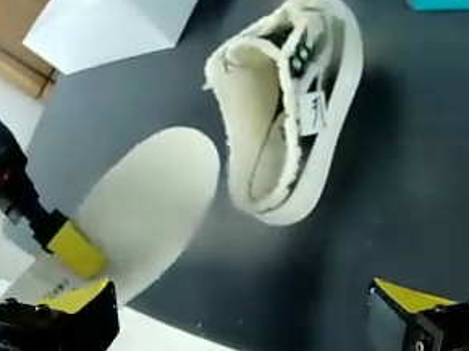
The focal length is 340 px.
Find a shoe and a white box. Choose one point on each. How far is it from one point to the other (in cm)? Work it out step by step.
Shoe: at (283, 78), depth ≈ 24.9 cm
White box: at (115, 10), depth ≈ 45.4 cm
Gap across the image ≈ 28.1 cm
Depth gap = 45.4 - 24.9 = 20.5 cm
Total distance = sqrt(gap across the image^2 + depth gap^2) = sqrt(28.1^2 + 20.5^2) = 34.8 cm
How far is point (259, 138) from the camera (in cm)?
30.2
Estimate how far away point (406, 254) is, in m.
0.245
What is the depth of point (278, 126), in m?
0.313
